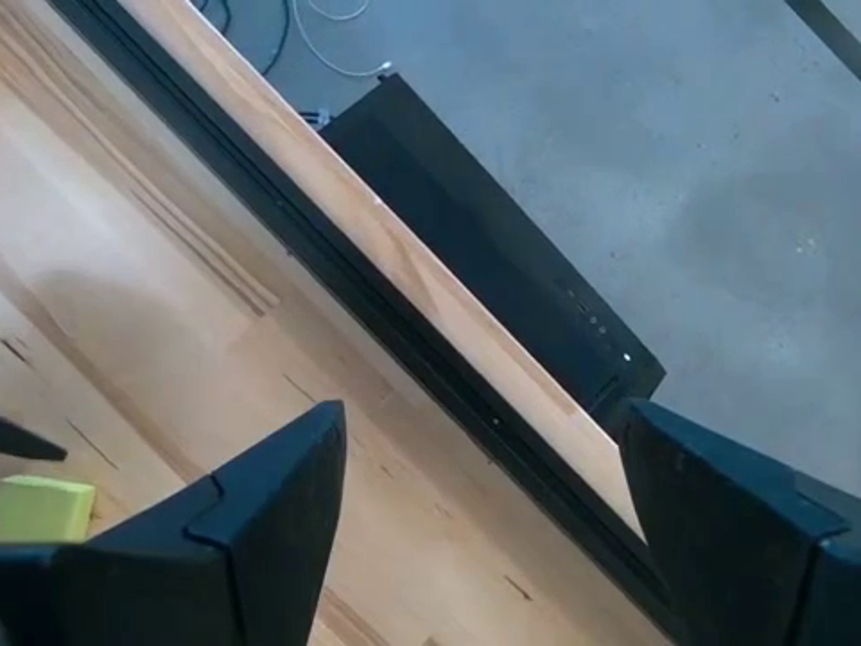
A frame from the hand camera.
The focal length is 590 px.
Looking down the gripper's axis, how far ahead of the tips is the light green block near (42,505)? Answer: 8.2 centimeters
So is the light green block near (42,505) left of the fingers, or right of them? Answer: Left
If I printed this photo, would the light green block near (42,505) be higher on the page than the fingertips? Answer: No
